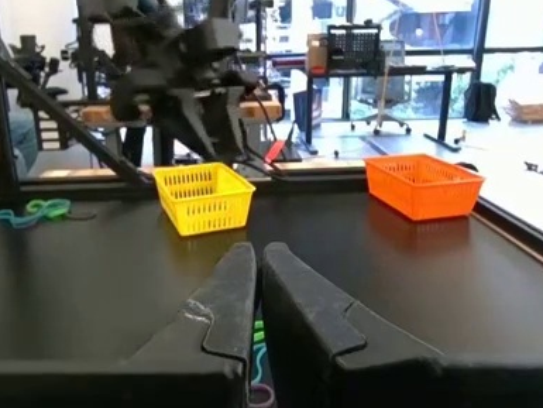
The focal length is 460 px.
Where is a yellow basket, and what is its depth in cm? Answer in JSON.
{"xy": [192, 182], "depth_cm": 74.9}
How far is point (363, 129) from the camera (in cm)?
389.4
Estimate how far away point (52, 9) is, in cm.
332.7
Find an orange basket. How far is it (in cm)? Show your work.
Pixel: (428, 187)
Opposite edges: (368, 187), (480, 187)
Size in the image = 480 - 368 = 112 px
Physical size ~ 15.7 cm
Distance from the camera = focal length * physical size / size in the image = 460 * 15.7 / 112 = 64.5 cm
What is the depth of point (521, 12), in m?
3.55
